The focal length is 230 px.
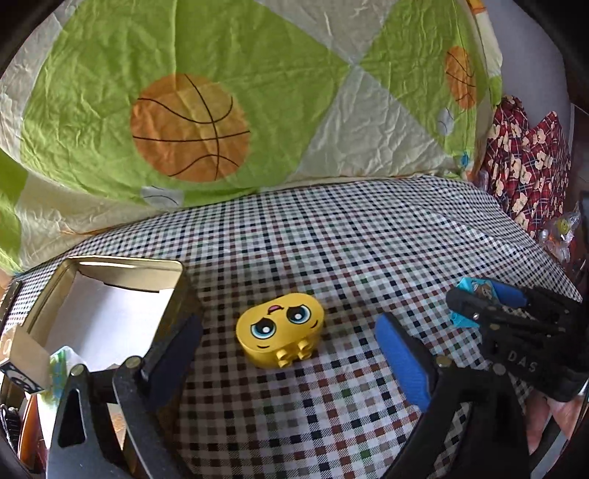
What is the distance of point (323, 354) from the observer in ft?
0.509

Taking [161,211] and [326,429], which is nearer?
[326,429]

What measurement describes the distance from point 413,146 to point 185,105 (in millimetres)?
390

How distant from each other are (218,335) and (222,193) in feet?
0.721

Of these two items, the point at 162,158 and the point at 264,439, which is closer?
the point at 264,439

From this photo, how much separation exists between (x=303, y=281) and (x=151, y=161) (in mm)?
243

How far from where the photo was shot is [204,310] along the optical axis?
0.189 meters

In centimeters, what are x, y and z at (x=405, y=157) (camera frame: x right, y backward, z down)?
(22.4, -35.8, -17.8)

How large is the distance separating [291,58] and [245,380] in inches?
13.69

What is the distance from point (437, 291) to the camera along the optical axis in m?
0.190

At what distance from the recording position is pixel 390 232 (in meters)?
0.267

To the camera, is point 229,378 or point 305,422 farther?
point 229,378

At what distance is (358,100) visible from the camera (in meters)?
0.270

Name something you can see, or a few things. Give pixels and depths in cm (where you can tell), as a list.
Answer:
- blue block (465, 284): 14.0 cm
- open gold tin box (110, 291): 19.2 cm
- green basketball-print quilt (221, 111): 23.1 cm
- red plaid garment (526, 173)

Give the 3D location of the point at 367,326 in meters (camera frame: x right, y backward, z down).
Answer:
(0.066, -0.171, 0.061)

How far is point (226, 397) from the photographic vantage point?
13.0 centimetres

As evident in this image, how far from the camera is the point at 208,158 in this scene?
0.265m

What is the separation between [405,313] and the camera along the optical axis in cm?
17.7
